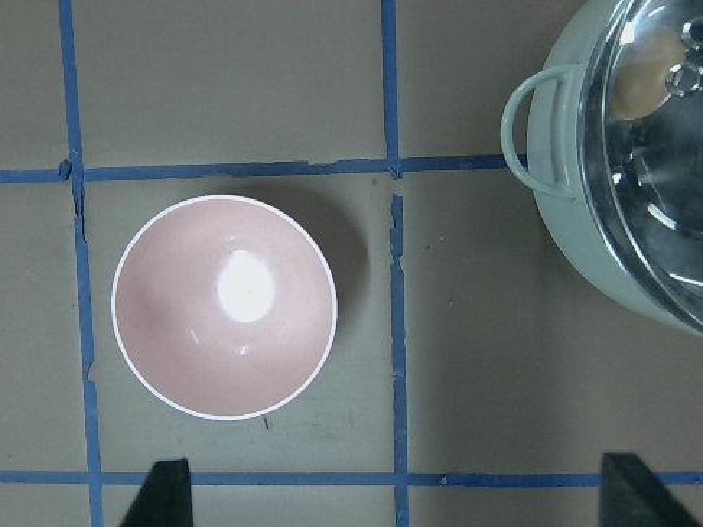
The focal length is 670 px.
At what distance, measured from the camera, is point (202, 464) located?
52.6 centimetres

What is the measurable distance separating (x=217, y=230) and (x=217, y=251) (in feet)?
0.07

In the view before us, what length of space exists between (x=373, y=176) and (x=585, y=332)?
0.19 m

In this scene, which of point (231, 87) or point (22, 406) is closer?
point (231, 87)

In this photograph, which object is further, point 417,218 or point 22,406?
point 22,406

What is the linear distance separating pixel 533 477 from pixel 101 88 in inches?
17.15

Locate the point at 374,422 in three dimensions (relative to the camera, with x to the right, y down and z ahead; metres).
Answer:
(0.017, 0.120, 0.514)

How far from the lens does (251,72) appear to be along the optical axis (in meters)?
0.48

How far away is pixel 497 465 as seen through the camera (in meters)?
0.51

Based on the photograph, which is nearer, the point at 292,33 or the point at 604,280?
the point at 604,280

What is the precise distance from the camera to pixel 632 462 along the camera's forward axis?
143 millimetres

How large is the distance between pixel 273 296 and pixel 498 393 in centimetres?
18.3

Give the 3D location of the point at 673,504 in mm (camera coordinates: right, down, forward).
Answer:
(59, 44, 125)

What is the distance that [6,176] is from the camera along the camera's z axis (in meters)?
0.51

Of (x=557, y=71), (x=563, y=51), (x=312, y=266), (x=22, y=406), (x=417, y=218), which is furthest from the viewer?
(x=22, y=406)

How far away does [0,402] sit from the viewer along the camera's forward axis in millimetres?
529

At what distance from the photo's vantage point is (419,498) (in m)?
0.52

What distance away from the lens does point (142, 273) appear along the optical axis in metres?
0.45

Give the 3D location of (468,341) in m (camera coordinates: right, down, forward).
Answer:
(0.087, 0.058, 0.503)

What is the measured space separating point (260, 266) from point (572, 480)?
282 mm

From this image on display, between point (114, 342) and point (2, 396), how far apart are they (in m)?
0.10

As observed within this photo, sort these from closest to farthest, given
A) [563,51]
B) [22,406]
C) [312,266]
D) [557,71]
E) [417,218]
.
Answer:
1. [557,71]
2. [563,51]
3. [312,266]
4. [417,218]
5. [22,406]

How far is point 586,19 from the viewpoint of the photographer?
1.284 ft
